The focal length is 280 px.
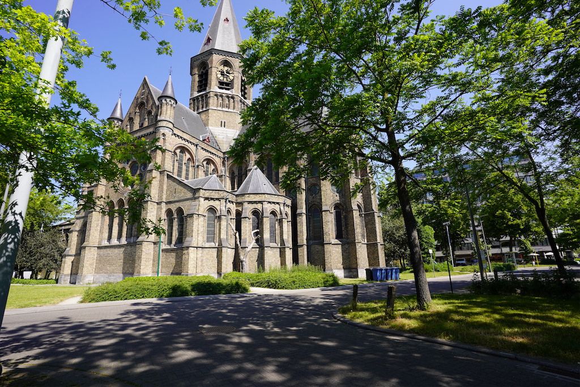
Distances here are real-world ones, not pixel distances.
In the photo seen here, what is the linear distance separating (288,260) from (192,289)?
36.7 feet

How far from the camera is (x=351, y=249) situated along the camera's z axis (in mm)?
26719

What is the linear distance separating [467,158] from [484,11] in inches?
265

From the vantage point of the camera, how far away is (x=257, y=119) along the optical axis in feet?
29.3

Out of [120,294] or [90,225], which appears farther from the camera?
[90,225]

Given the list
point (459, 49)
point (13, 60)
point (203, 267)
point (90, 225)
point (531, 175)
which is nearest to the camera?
point (13, 60)

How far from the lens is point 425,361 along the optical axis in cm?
492

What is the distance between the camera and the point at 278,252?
2586 centimetres

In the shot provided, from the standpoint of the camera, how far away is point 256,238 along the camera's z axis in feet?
83.7

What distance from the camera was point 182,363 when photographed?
4.92 metres

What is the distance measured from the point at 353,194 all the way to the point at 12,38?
34.8 ft

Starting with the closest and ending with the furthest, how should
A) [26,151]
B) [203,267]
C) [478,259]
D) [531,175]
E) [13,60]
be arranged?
1. [26,151]
2. [13,60]
3. [531,175]
4. [478,259]
5. [203,267]

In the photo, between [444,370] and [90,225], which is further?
[90,225]

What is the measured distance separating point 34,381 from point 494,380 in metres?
6.88

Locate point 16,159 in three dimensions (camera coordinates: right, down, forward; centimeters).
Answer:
(-423, -53, 439)

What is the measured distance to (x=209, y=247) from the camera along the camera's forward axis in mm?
23875

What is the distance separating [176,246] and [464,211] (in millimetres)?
23043

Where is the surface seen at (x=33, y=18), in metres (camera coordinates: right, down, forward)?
(-4.24, -2.88, 4.68)

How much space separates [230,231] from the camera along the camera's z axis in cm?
2561

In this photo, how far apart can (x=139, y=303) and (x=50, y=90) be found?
11.1 m

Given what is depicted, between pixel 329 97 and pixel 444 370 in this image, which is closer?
pixel 444 370

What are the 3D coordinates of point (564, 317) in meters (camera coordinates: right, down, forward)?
(7.09, 3.19, 7.34)

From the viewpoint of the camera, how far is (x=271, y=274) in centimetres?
1919
